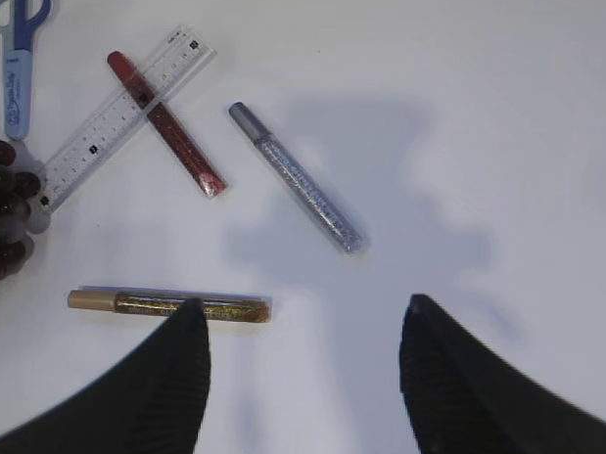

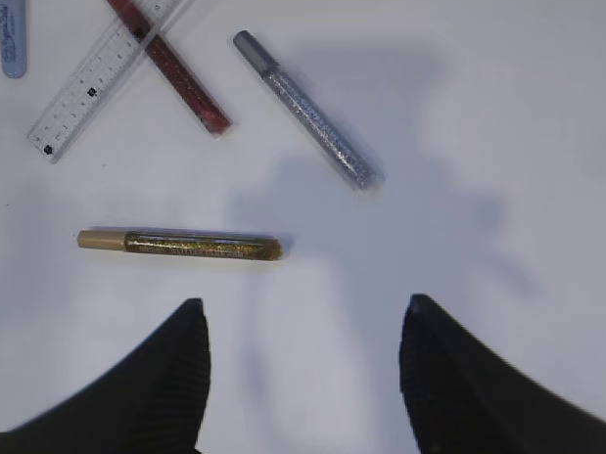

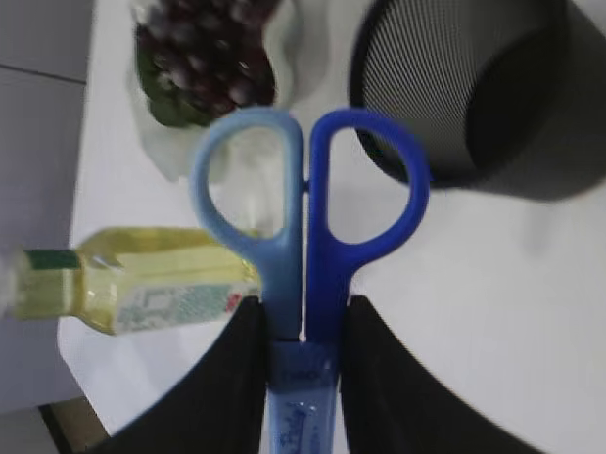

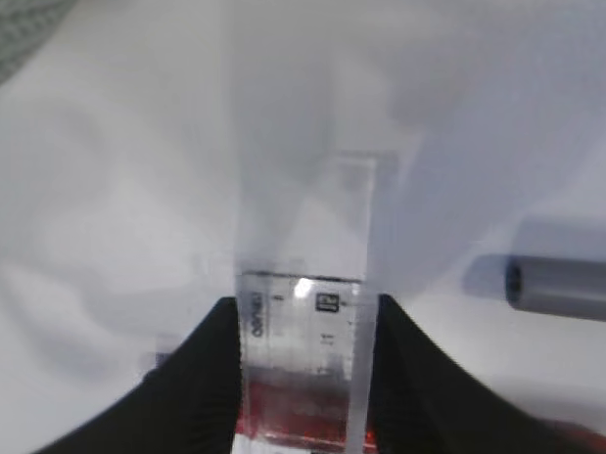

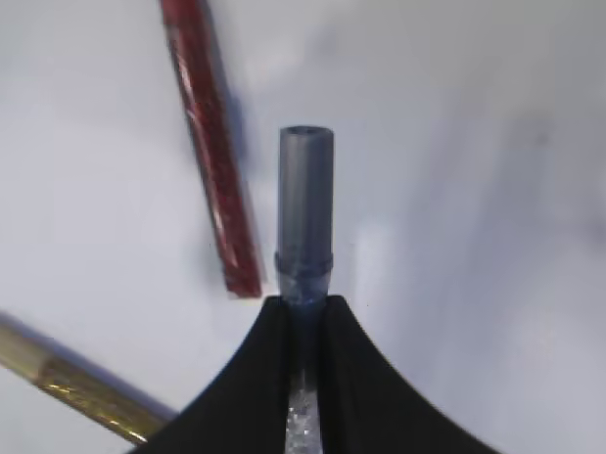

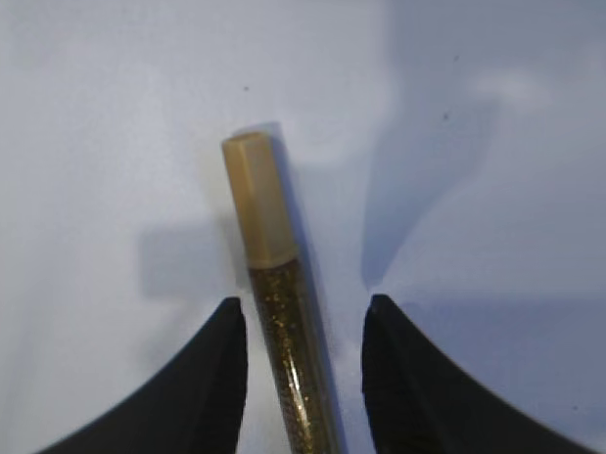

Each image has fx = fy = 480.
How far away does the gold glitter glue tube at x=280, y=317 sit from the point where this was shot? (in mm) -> 125
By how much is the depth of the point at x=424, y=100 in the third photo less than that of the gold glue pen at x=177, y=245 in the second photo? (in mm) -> 71
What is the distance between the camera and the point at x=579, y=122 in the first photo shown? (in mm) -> 308
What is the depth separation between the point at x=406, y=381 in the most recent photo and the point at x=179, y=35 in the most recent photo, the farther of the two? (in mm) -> 34
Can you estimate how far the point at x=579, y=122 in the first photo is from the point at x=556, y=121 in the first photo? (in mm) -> 14
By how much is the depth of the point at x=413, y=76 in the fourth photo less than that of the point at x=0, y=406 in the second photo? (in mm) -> 220
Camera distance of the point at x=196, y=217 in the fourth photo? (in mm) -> 119
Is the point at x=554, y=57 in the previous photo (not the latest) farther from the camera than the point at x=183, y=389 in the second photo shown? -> Yes
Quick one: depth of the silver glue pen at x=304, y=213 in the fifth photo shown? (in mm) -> 104
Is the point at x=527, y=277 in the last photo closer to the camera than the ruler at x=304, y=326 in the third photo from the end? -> No
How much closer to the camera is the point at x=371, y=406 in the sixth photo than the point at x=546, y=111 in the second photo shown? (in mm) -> 175
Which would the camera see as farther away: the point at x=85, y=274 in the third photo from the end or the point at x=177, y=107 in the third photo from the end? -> point at x=85, y=274 in the third photo from the end
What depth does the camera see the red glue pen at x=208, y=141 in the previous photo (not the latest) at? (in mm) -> 169
